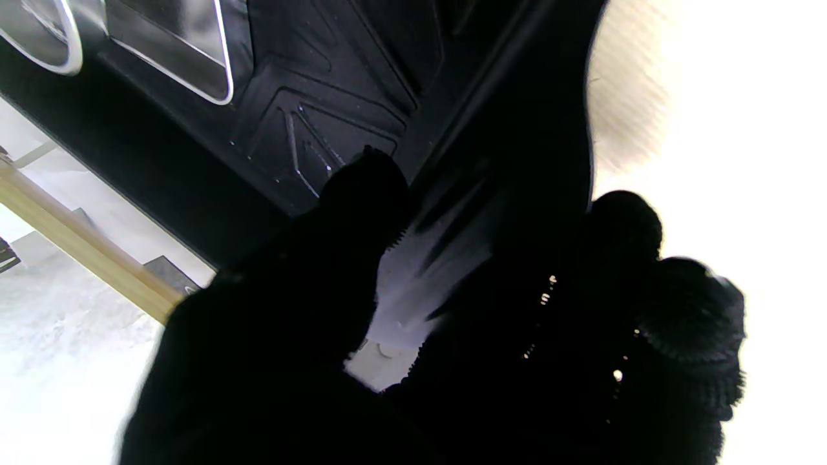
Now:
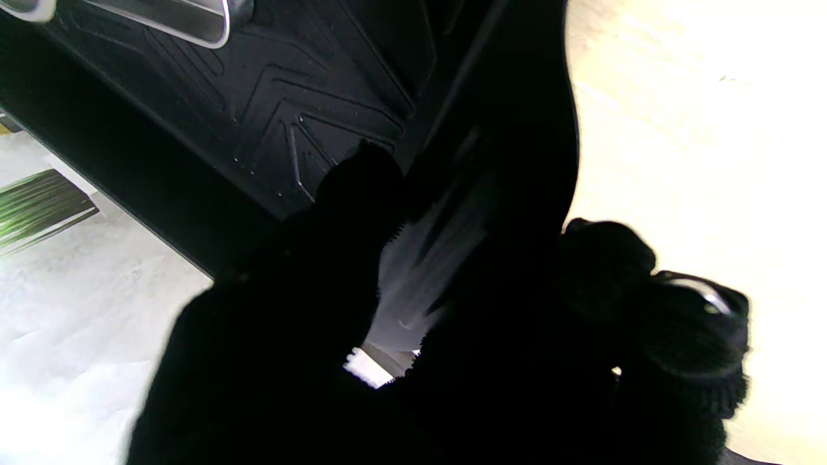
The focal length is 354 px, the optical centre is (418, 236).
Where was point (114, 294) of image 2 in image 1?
[35, 348]
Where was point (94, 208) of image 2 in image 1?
[16, 253]
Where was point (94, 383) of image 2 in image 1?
[12, 441]
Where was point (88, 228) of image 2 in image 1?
[9, 276]
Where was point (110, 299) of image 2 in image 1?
[30, 354]
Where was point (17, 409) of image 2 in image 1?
out of view
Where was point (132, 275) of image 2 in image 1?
[54, 327]
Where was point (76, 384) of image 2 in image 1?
out of view
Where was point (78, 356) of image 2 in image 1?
out of view
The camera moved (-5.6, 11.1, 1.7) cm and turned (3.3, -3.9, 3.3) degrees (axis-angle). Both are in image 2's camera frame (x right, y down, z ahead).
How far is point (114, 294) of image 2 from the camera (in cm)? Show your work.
Same point in image 1: (35, 348)
Lens distortion: too large to triangulate
Depth by eye ≈ 40.5 cm
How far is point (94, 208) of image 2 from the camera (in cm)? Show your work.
Same point in image 1: (16, 253)
Lens distortion: too large to triangulate
Depth by eye ≈ 44.3 cm
